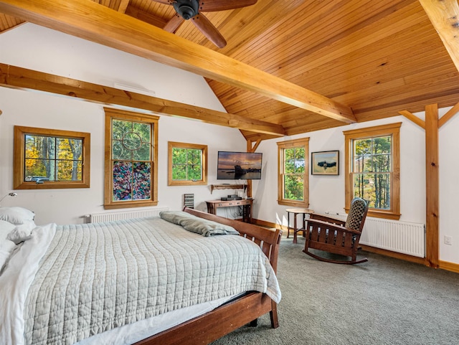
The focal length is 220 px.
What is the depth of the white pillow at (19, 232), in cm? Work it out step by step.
Opposite edges: (6, 238), (36, 226)
Physical size ~ 25.9 cm
Size in pixels = sqrt((36 - 6)**2 + (238 - 226)**2) = 32 px
Depth = focal length * physical size / size in pixels = 220 * 25.9 / 32 = 178.1 cm
